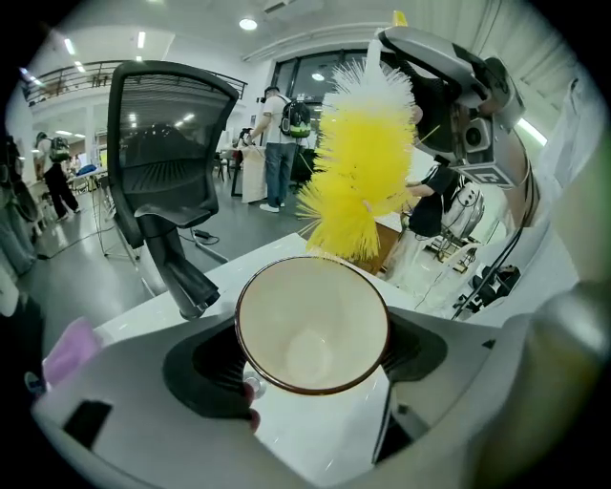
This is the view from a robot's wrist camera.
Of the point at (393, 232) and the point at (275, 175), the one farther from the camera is the point at (275, 175).
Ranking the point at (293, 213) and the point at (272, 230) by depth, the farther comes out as the point at (293, 213).
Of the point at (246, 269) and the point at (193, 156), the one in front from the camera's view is the point at (246, 269).
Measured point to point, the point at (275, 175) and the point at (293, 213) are 0.57 m apart.
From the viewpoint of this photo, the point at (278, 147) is 1.49 m away.
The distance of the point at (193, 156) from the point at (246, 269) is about 0.58 m.
